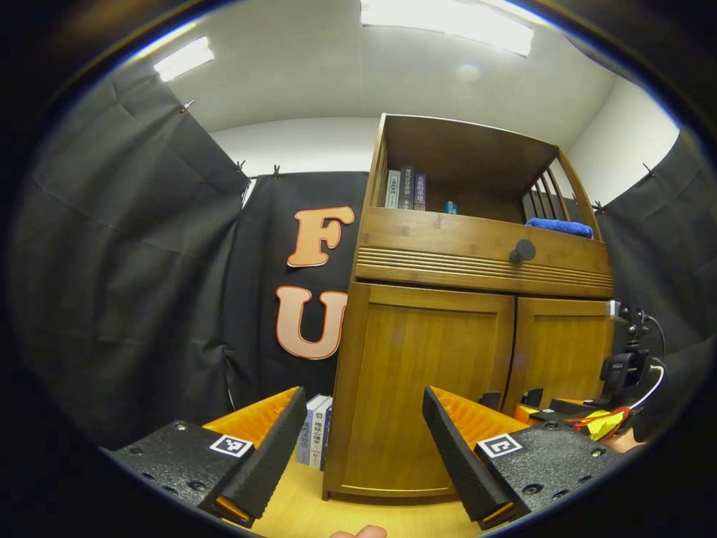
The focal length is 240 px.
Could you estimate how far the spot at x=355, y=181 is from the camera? Its depth is about 111.3 cm.
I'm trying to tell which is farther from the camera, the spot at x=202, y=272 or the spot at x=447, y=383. The spot at x=202, y=272 is more distant.
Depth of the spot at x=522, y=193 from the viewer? Somewhere near 76.4 cm.
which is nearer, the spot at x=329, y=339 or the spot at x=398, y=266 Going with the spot at x=398, y=266.
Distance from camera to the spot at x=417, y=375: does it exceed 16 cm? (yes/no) yes
